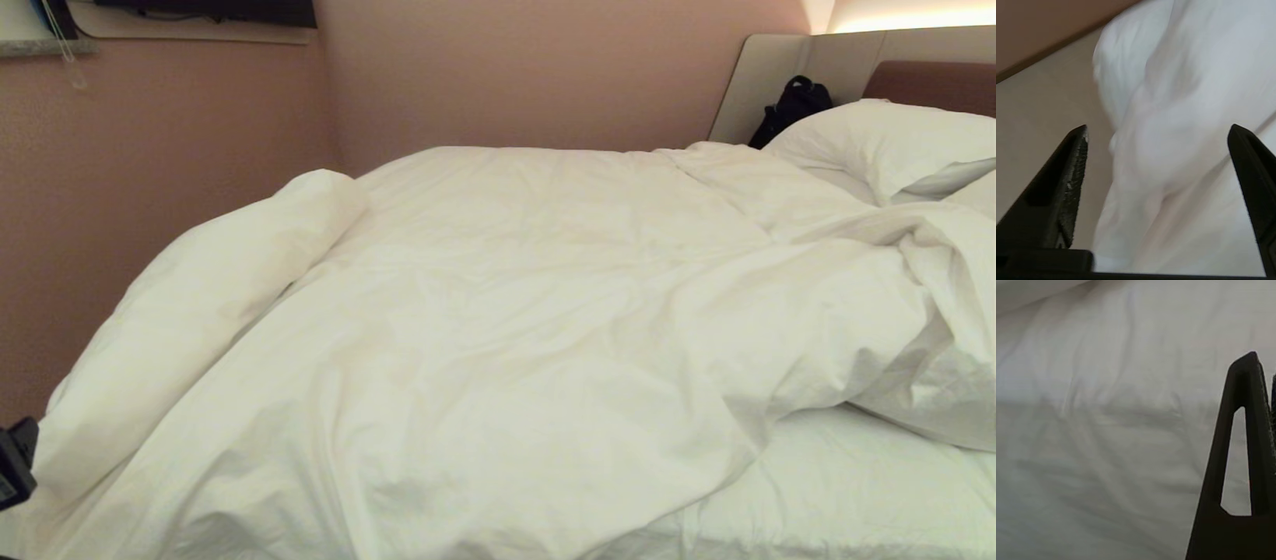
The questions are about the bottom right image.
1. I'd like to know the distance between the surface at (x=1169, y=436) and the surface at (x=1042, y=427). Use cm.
It comes to 8.5 centimeters.
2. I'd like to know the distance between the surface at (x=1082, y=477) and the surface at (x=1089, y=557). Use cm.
It comes to 8.8 centimeters.
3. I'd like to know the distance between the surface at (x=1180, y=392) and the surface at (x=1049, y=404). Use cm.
It comes to 8.6 centimeters.
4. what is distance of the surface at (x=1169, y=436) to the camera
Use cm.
29.1 centimeters or so.
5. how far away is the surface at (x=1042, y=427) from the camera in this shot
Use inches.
12.6 inches, roughly.
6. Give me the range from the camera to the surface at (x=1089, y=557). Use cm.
38.6 centimeters or so.
